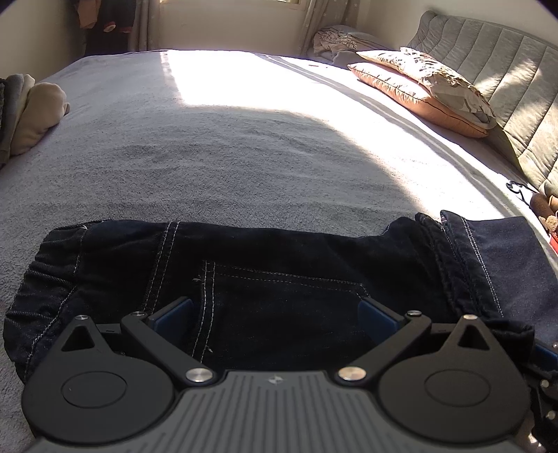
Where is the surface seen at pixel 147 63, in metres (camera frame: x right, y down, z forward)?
(-0.525, -0.710, 0.800)

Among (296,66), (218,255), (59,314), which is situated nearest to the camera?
(59,314)

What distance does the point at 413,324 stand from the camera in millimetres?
80

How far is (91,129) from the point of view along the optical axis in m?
0.33

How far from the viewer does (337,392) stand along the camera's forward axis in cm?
5.2

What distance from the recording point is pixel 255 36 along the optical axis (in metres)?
1.84

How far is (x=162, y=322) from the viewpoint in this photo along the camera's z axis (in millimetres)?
94

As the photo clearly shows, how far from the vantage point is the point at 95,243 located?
14.3 centimetres

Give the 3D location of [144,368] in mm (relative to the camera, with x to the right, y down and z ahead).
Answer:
(-35, 36, 57)

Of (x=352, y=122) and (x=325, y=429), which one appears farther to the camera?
(x=352, y=122)

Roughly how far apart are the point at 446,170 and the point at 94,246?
577 mm

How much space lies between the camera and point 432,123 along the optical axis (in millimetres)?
730

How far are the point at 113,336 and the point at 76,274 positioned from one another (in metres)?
0.08

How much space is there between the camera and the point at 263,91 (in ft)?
1.87

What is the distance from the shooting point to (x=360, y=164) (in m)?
0.36

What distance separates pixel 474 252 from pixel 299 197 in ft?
0.67

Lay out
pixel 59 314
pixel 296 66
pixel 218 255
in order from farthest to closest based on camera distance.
pixel 296 66 > pixel 218 255 > pixel 59 314

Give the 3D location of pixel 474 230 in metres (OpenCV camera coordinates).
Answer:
(0.236, -0.006, 0.240)

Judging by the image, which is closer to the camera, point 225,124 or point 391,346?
point 391,346

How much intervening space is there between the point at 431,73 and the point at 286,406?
0.98 m

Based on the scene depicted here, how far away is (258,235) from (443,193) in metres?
0.34

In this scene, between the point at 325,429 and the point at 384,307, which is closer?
the point at 325,429

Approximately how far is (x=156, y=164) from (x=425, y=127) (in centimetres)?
76.5
